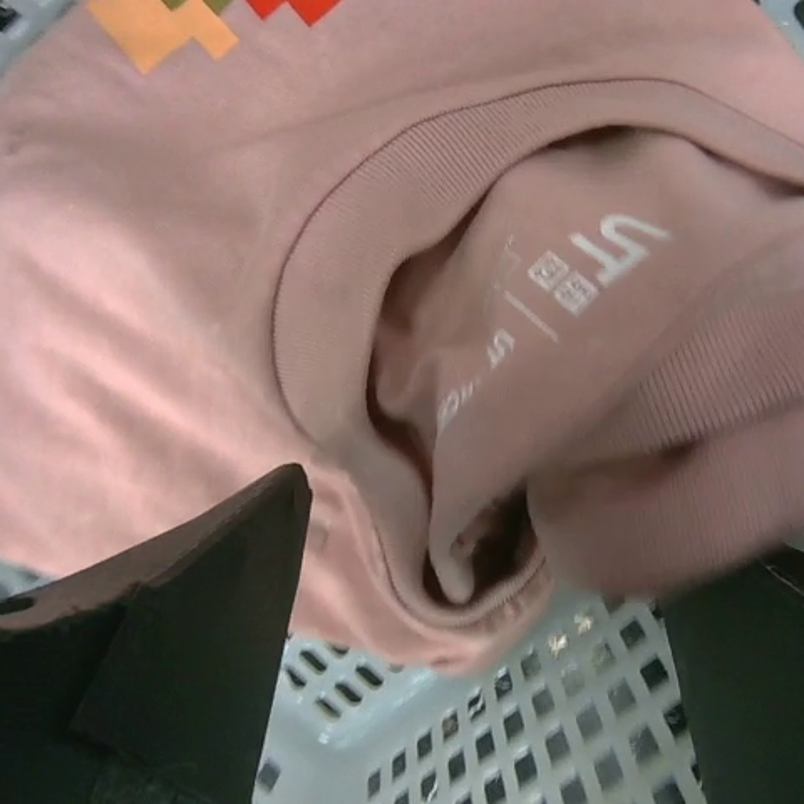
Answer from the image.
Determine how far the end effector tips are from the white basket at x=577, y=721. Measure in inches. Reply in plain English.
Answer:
Looks like 2.5in.
